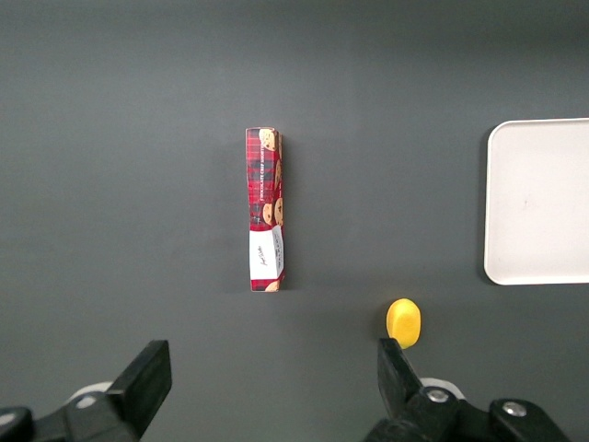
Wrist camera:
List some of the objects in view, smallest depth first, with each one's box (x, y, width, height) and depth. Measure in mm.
1. red cookie box: [246, 127, 38, 164]; 501 mm
2. yellow oval object: [387, 298, 34, 51]; 565 mm
3. white rectangular tray: [484, 118, 105, 167]; 580 mm

